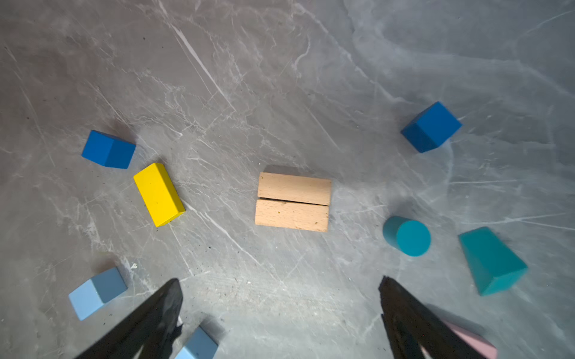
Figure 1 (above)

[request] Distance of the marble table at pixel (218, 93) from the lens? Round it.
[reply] 24 cm.
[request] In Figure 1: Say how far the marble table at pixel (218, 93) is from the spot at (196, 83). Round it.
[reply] 3 cm.
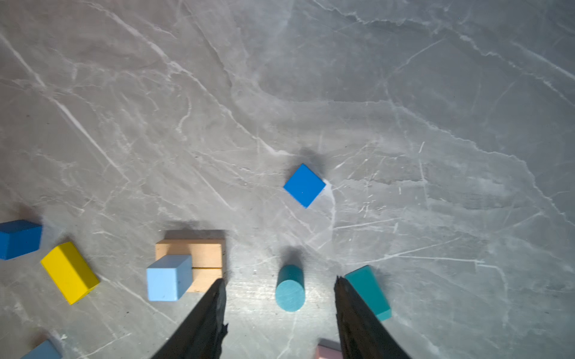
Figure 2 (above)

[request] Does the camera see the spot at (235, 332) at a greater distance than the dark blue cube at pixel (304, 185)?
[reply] Yes.
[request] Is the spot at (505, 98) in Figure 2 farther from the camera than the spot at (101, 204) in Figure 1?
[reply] No.
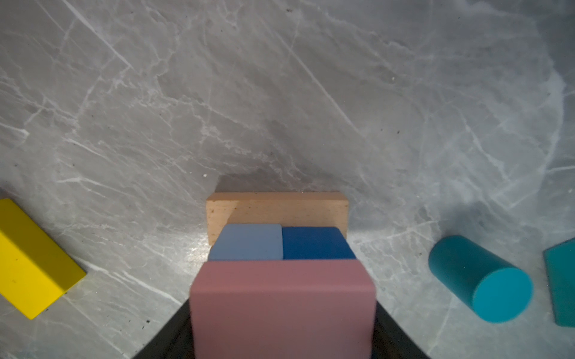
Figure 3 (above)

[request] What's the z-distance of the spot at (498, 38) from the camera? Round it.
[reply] 10 cm.
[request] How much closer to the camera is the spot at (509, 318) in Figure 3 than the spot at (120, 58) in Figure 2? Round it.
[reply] 13 cm.
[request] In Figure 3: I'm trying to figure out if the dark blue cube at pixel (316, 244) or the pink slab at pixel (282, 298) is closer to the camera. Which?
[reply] The pink slab.
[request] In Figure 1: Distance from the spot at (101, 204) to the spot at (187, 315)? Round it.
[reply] 16 cm.
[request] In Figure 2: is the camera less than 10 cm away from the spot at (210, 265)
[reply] No.
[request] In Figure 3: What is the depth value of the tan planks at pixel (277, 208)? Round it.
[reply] 11 cm.
